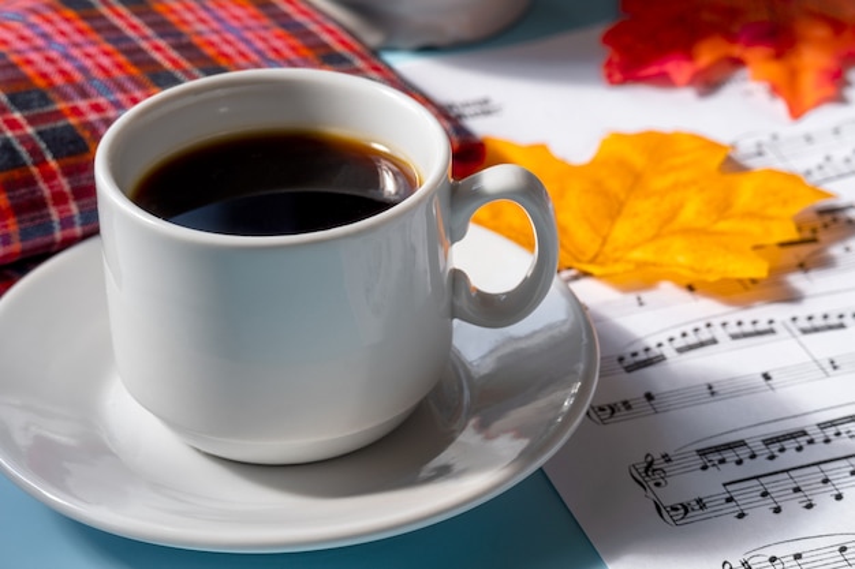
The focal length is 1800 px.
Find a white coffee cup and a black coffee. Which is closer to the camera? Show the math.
White coffee cup: at (301, 291), depth ≈ 37.5 cm
Black coffee: at (275, 183), depth ≈ 41.8 cm
Comparison: 37.5 < 41.8
Closer to the camera: white coffee cup
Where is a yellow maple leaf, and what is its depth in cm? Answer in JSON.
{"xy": [657, 208], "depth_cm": 51.3}
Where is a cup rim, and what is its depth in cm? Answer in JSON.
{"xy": [247, 79], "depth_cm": 42.3}
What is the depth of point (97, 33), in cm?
57.9
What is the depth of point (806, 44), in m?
0.60
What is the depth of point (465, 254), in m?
0.47
